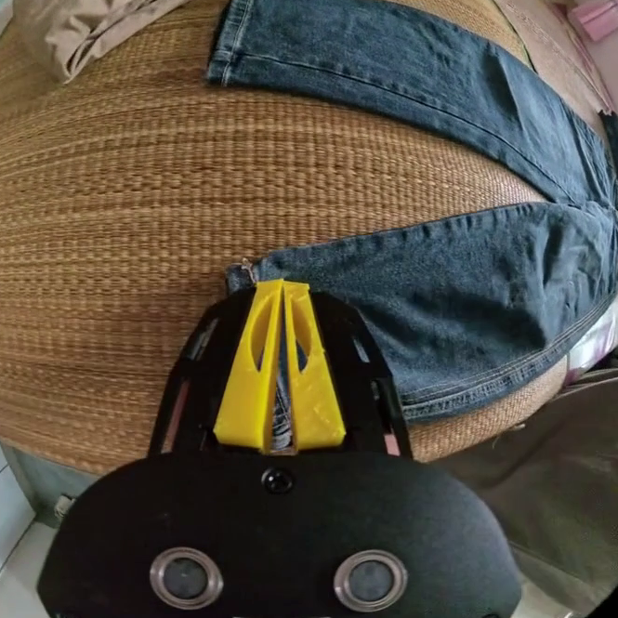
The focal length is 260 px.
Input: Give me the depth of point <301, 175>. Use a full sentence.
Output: From the lens, point <301, 175> is about 0.262 meters away.
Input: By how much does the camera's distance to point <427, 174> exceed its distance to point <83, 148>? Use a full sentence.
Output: With point <83, 148> set to zero depth, point <427, 174> sits at 0.110 meters.
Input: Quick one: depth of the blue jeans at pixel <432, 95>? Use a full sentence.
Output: The distance between the lens and the blue jeans at pixel <432, 95> is 0.279 meters.
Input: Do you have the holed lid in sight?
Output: No
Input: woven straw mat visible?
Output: Yes
